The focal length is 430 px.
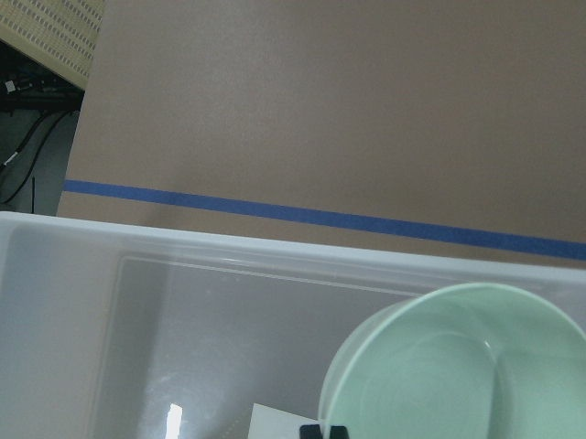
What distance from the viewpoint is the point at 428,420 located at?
223 mm

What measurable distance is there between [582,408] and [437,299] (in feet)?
0.255

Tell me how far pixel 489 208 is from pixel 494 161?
0.029m

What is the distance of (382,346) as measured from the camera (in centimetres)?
21.9

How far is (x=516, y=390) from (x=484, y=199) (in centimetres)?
10.8

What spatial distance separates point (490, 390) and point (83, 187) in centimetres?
31.8

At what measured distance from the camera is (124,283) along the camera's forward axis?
31.6 centimetres

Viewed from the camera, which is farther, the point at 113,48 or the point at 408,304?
the point at 113,48

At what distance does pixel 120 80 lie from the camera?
350mm

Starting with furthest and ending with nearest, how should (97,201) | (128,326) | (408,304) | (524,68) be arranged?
(97,201), (128,326), (524,68), (408,304)

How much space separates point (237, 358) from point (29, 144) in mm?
1335

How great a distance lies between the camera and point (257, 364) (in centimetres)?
27.7

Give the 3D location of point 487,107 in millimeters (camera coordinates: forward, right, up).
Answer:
(265, 121, 71)

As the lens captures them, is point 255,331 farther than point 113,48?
No

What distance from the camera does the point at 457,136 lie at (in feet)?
0.876

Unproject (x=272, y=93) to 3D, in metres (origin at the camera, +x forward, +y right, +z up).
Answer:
(0.308, -0.015, 0.093)

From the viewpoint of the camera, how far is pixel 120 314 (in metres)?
0.312

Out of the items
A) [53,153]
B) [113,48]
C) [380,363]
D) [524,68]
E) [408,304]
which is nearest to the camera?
[408,304]

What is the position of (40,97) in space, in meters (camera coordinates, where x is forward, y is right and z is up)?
(1.310, -0.780, 0.385)

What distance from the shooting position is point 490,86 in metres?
0.266

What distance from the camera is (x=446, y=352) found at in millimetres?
222

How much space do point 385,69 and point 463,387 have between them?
0.665 ft

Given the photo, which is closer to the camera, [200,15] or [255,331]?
[255,331]
